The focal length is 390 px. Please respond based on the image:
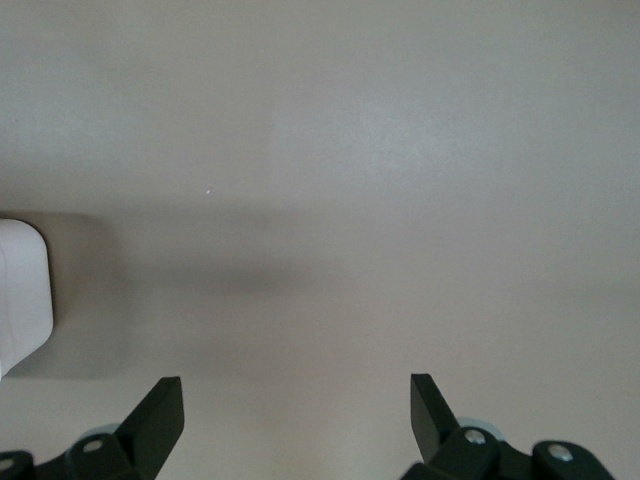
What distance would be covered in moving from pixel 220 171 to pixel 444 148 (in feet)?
1.009

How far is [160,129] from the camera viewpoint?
524 mm

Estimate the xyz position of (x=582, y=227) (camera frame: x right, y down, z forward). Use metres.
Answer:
(0.366, -0.020, 0.540)

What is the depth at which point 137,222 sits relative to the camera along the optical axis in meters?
0.549

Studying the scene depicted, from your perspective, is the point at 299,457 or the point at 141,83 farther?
the point at 299,457

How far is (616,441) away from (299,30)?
0.773m

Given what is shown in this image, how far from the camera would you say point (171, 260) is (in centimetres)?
55.9

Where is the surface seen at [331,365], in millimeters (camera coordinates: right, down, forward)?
(14, 188, 587)

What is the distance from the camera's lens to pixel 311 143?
525 millimetres

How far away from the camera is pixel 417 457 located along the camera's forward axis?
24.23 inches

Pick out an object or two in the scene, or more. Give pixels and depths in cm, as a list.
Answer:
- box (21, 300): 48.5 cm

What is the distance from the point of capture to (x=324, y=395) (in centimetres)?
59.6

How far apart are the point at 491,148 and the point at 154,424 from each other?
52.2cm

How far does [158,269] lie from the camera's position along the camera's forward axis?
1.842 ft

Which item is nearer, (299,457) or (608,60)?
(608,60)

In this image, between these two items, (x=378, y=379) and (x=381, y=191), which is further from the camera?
(x=378, y=379)

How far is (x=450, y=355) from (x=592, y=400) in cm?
23.6

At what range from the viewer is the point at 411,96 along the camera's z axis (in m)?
0.511
